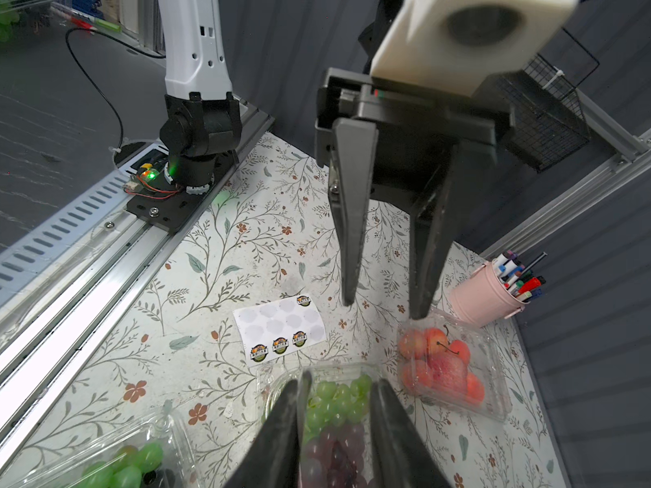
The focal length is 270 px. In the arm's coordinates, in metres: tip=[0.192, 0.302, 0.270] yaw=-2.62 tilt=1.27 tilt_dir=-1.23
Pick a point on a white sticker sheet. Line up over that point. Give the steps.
White sticker sheet: at (278, 330)
Going straight down, the gripper lands at: (206, 473)
Error right in the picture ≈ 0.044 m
Error up in the picture ≈ 0.142 m
Picture right, in the arm's axes = (cos(yaw), sin(yaw)) = (cos(-2.62), sin(-2.62)) = (-0.867, -0.498)
Picture up, in the arm's axes = (-sin(yaw), cos(yaw)) = (0.498, -0.867)
Move = error right * picture right + error up * picture up = 0.044 * (-0.867, -0.498) + 0.142 * (0.498, -0.867) = (0.033, -0.145) m
Target = tip + move = (0.192, 0.302) + (0.033, -0.145) = (0.225, 0.157) m
Length of the move = sqrt(0.033^2 + (-0.145)^2) = 0.149 m
Already lined up (within 0.02 m)? 0.149 >= 0.02, so no
